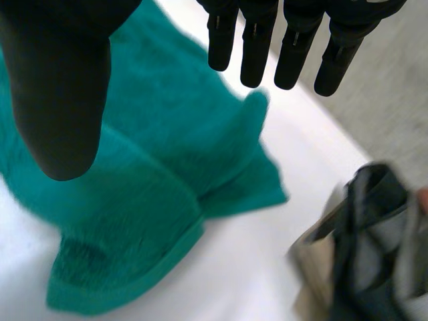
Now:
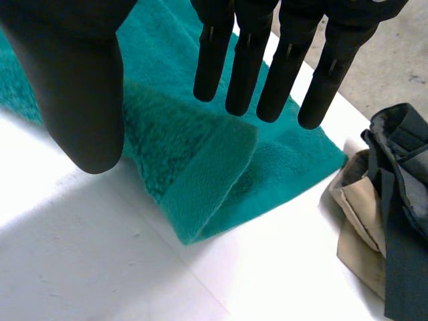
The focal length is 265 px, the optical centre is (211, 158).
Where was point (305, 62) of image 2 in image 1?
[313, 97]
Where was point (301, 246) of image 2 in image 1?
[256, 295]
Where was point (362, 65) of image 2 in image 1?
[368, 108]
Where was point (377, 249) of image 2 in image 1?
[329, 308]
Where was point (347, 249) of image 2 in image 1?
[304, 302]
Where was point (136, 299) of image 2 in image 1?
out of view
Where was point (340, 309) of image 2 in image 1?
out of view
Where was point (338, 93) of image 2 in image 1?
[343, 132]
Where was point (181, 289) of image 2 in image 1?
out of view
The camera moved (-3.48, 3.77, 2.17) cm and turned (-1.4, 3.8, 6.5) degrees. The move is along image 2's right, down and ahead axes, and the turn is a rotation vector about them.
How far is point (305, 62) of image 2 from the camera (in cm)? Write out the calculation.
Same point in image 1: (313, 97)
Lens distortion: small
With the camera's turn undone = (313, 97) rotated by (1.4, -3.8, -6.5) degrees = (286, 82)
Shift in y = 82 − 62 = 20 px
Pixels from centre = 82 − 158 = -76 px
Depth = (focal length × move down − pixels from centre × move ahead) / shift = (265 × 3.77 − (-76) × 2.17) / 20 = (999.05 − (-164.92)) / 20 = 1163.97 / 20 = 58.2 cm
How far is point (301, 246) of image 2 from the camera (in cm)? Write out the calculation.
Same point in image 1: (256, 295)
Lens distortion: small
With the camera's turn undone = (256, 295) rotated by (1.4, -3.8, -6.5) degrees = (252, 281)
Shift in x = 252 − 301 = -49 px
Pixels from centre = 252 − 211 = 41 px
Depth = (focal length × move right − pixels from centre × move ahead) / shift = (265 × (-3.48) − 41 × 2.17) / (-49) = (-922.2 − 88.97) / (-49) = -1011.17 / (-49) = 20.6 cm
